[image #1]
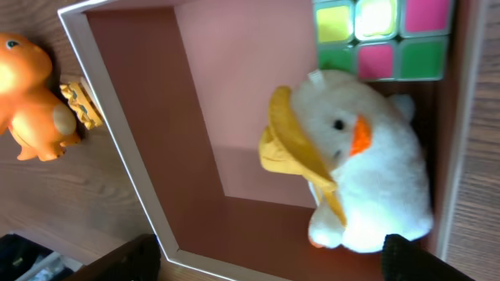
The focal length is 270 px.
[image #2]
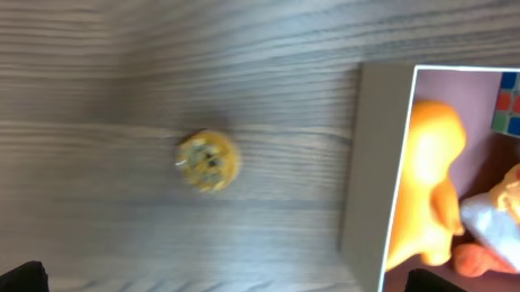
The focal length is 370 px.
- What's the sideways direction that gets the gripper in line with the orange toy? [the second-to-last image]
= left
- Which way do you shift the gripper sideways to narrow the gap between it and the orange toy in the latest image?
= right
